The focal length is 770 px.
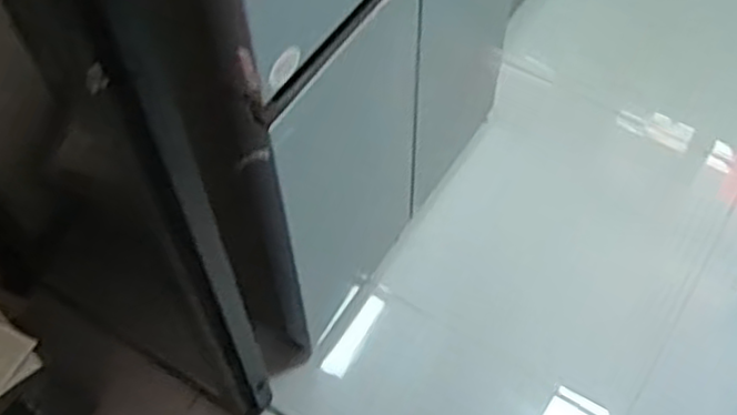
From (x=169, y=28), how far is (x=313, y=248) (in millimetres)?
1012

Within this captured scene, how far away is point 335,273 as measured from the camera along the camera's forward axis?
1834mm

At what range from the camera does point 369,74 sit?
1.594m

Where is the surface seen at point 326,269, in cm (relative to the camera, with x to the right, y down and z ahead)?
(-9.8, 14.8, 182.6)

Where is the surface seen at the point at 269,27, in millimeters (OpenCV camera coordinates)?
(-147, -266, 1173)

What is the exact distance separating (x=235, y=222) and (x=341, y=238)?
63.4cm

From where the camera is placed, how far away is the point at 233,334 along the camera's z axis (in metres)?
1.297

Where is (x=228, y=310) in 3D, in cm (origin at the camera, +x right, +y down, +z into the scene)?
(-22.3, 16.5, 122.6)

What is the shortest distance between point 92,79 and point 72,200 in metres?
0.959

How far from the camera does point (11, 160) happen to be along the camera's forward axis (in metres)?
1.541

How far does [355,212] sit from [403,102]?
283 millimetres

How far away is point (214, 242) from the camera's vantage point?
109.3 cm

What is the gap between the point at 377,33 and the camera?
1.531 metres

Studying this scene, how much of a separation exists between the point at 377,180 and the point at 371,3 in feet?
1.995

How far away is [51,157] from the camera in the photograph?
156.1 centimetres

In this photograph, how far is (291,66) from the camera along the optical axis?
1.047 metres

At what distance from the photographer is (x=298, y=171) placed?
5.526 feet

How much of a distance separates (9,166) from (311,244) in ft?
2.113
